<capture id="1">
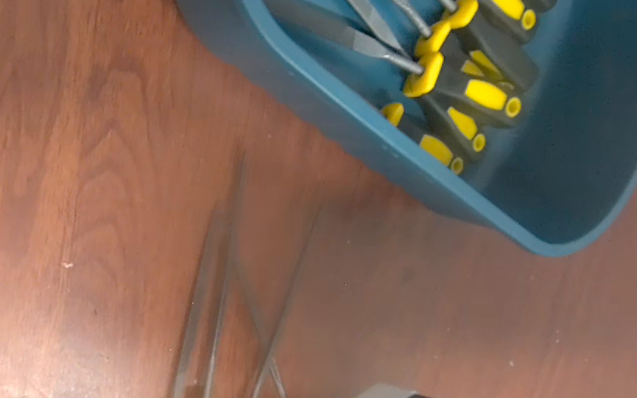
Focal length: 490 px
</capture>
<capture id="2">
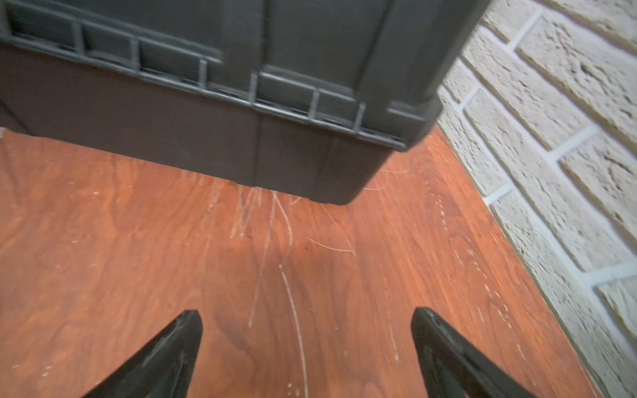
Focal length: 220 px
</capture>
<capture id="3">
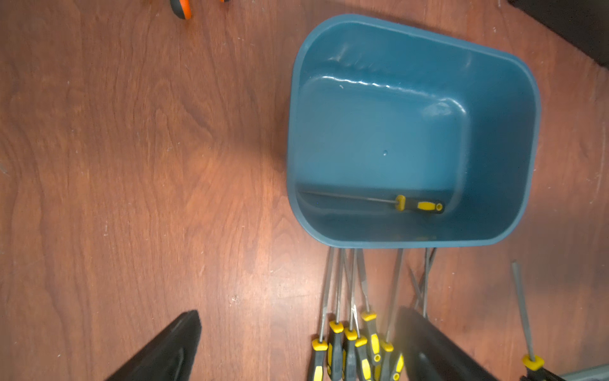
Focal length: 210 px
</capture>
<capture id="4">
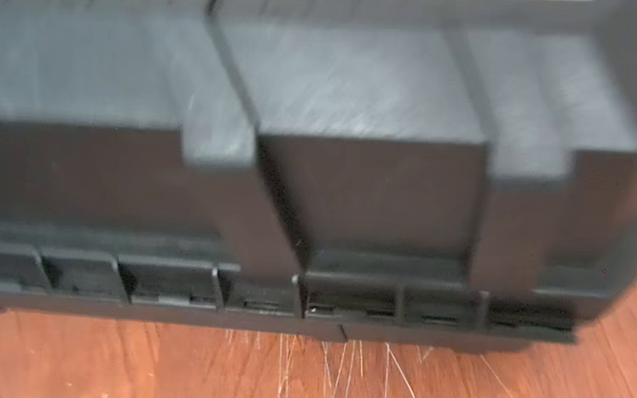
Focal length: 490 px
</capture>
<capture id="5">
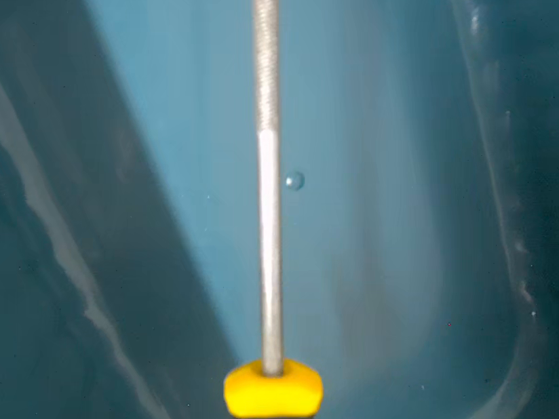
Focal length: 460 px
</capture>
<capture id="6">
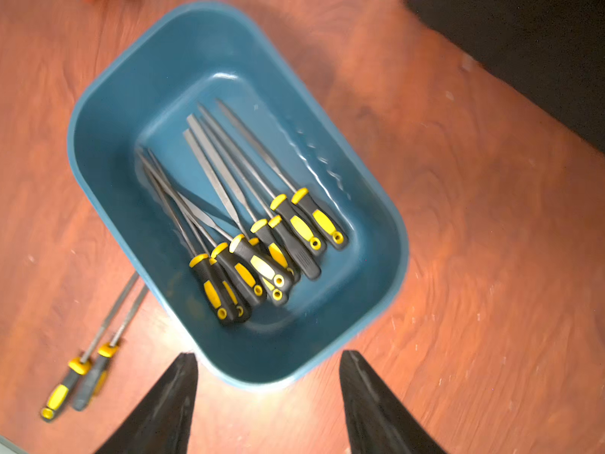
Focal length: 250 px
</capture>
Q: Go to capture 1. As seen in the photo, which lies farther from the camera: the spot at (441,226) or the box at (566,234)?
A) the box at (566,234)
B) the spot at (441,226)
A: B
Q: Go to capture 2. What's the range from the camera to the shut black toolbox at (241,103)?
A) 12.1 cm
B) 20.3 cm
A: A
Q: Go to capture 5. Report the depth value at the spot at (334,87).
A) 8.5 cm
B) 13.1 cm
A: B
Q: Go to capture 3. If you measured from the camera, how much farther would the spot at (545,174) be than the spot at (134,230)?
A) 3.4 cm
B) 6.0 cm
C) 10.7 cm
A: C
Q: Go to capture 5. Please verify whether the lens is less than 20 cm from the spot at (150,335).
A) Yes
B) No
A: A
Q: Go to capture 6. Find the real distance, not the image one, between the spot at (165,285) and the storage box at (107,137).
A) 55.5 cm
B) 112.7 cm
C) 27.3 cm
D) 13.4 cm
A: D
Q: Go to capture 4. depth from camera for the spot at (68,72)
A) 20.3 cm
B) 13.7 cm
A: B
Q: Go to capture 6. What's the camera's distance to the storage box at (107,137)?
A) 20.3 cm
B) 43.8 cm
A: A
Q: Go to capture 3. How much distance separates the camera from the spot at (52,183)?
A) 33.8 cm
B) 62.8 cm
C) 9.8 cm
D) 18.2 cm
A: D
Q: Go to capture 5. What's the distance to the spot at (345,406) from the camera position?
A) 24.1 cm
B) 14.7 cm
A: B
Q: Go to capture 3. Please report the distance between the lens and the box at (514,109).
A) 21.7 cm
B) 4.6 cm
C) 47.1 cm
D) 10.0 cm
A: A
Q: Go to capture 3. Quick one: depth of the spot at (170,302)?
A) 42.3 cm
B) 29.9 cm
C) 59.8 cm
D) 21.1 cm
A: D
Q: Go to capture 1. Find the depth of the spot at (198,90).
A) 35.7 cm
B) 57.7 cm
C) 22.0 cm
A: C
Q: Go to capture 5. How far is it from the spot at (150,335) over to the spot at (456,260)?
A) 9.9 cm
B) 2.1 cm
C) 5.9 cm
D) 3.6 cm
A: A
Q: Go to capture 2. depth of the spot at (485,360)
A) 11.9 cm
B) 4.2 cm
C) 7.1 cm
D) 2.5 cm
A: C
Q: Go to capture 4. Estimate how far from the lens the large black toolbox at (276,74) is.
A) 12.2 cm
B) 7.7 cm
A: A
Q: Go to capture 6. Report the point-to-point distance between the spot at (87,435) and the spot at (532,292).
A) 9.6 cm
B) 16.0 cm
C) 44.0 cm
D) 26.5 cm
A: C
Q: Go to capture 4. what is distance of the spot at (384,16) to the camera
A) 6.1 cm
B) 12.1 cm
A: B
